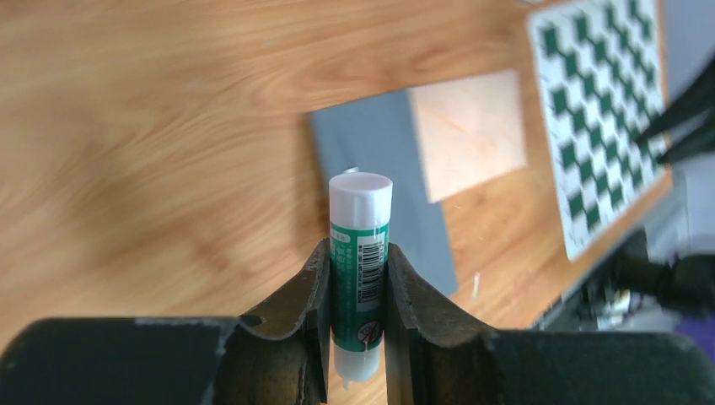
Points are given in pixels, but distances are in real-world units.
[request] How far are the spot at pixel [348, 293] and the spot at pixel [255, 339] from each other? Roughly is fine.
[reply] 8 cm.
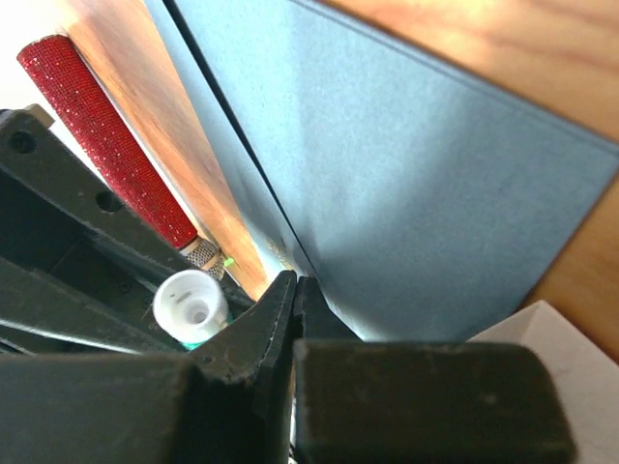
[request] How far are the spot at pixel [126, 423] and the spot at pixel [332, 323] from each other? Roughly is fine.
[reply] 7 cm.
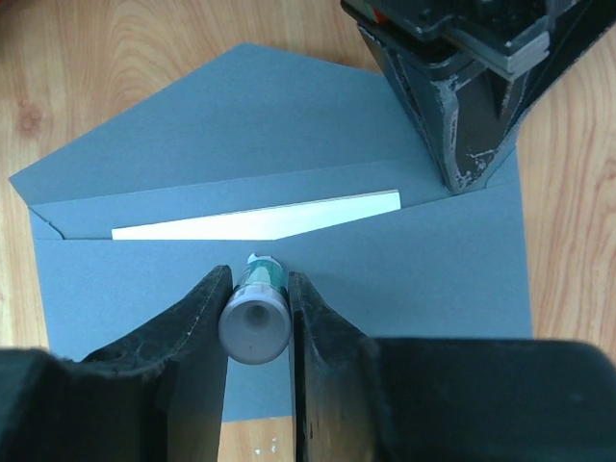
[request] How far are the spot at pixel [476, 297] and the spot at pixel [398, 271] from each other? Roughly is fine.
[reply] 4 cm.
